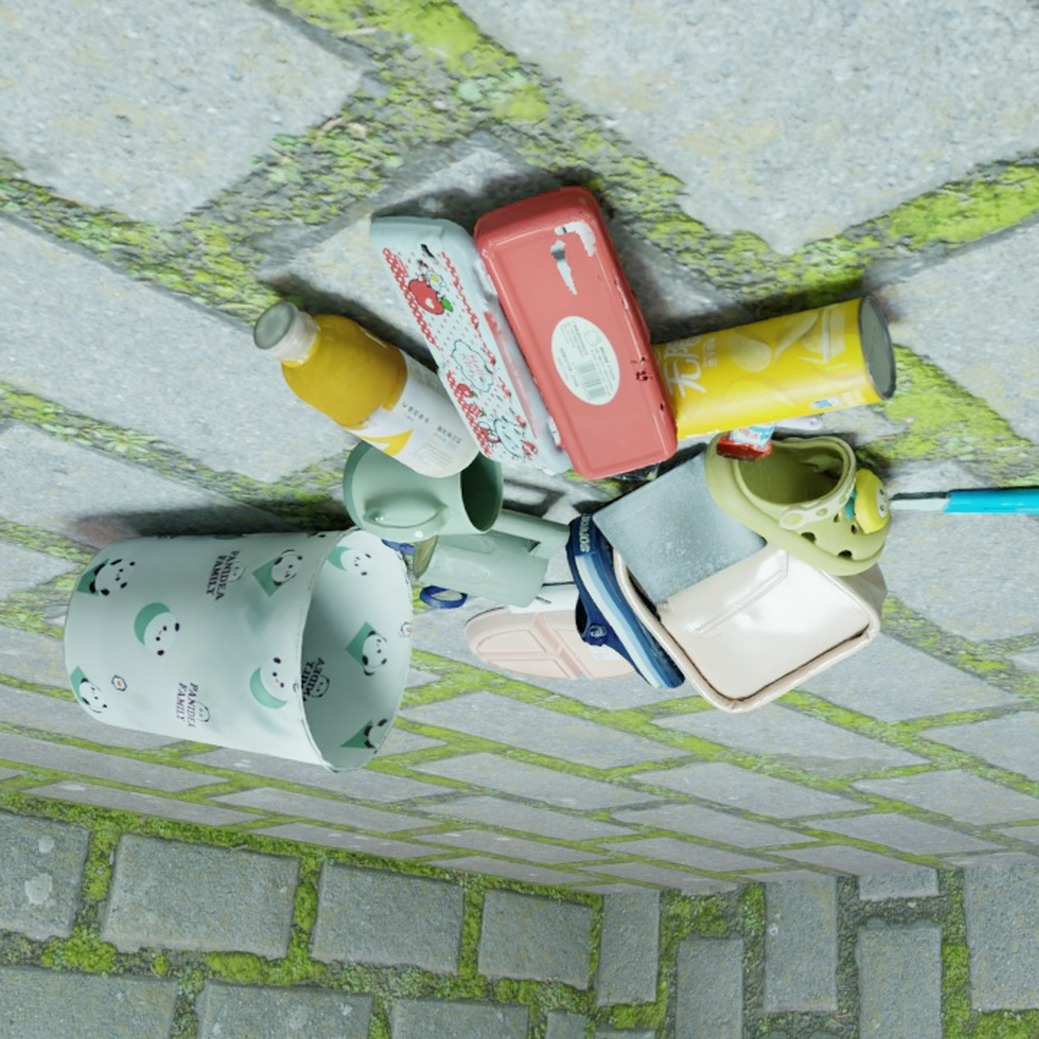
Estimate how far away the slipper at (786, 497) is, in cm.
103.9
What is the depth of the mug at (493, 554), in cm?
116.9
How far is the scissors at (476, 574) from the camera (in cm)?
124.1
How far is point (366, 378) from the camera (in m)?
0.889
